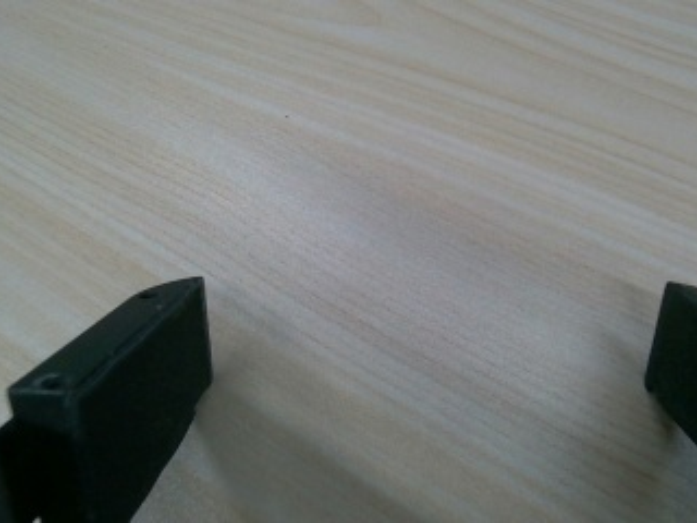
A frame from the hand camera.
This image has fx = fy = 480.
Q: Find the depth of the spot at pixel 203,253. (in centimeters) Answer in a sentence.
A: Relative to the camera, the spot at pixel 203,253 sits at a depth of 11.5 cm.
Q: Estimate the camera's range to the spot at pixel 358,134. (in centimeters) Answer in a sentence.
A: The picture puts the spot at pixel 358,134 at a depth of 13.0 cm.
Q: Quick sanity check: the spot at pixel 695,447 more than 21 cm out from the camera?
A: No.
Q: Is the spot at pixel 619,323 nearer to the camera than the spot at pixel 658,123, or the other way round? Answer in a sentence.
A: For the spot at pixel 658,123 versus the spot at pixel 619,323, closer to the camera is the spot at pixel 619,323.
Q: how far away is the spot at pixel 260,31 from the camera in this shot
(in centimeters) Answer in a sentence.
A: From where the picture was taken, the spot at pixel 260,31 is about 15.2 cm away.
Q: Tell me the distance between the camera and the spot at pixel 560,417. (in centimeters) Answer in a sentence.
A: The distance between the camera and the spot at pixel 560,417 comes out to 9.2 cm.
